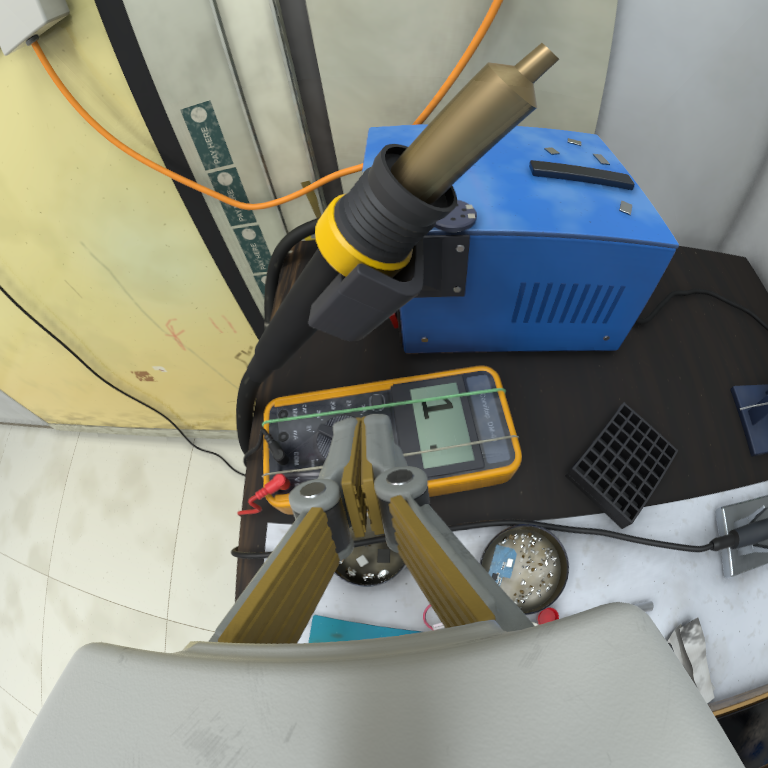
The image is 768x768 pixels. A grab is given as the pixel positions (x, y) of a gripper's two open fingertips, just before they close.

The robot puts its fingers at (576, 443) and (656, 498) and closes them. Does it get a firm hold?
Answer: Yes

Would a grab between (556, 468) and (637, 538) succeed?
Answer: No

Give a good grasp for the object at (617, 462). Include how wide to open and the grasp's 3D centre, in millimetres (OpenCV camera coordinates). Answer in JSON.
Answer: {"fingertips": [[584, 430], [658, 499]], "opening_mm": 86, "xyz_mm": [190, 65, 269]}

